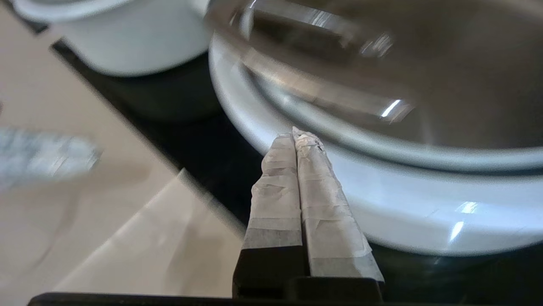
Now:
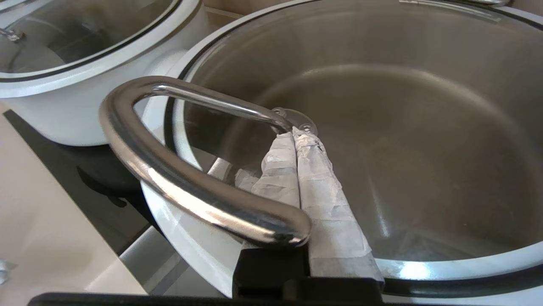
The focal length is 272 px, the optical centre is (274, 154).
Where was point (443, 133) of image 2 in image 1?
[511, 56]
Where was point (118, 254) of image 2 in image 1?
[174, 169]
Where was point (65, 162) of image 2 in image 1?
[114, 90]
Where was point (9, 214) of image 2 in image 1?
[71, 135]
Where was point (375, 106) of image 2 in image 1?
[435, 29]
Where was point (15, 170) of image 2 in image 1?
[68, 97]
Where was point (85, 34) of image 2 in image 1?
out of view
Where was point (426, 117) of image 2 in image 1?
[493, 40]
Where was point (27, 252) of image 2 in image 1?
[92, 166]
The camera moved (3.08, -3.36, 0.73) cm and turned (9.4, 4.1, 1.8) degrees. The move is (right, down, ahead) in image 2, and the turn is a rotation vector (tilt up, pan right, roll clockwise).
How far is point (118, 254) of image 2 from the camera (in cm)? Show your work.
In image 1: (174, 169)
Lens distortion: small
With the camera's turn undone = (174, 169) rotated by (-9.4, -4.1, -1.8) degrees = (150, 219)
Parallax in y = 219 − 254 = -35 px
Pixels from centre = 219 − 154 = 65 px
Depth = (focal length × move down − pixels from centre × move ahead) / parallax = (272 × (-3.36) − 65 × 0.73) / (-35) = (-913.92 − 47.45) / (-35) = -961.37 / (-35) = 27.5 cm
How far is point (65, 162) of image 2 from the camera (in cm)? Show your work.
In image 1: (114, 90)
Lens distortion: small
With the camera's turn undone = (114, 90) rotated by (-9.4, -4.1, -1.8) degrees = (90, 139)
Parallax in x = 90 − 65 = 25 px
Pixels from centre = 90 − 274 = -184 px
Depth = (focal length × move right − pixels from centre × move ahead) / parallax = (272 × 3.08 − (-184) × 0.73) / 25 = (837.76 − (-134.32)) / 25 = 972.08 / 25 = 38.9 cm
